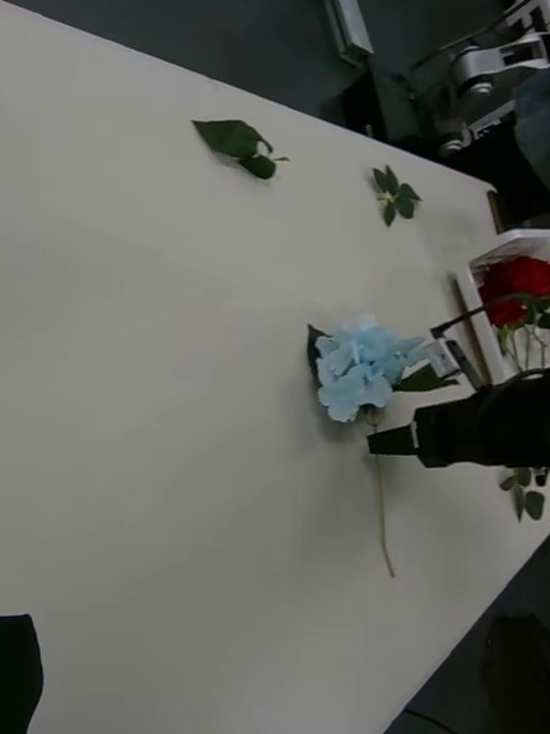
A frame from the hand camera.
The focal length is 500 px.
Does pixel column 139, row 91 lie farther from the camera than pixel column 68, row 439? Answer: Yes
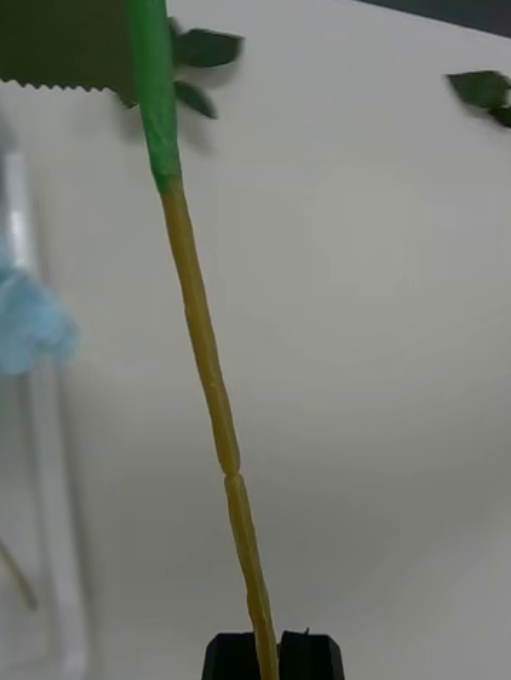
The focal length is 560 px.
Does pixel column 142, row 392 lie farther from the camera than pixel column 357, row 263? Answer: No
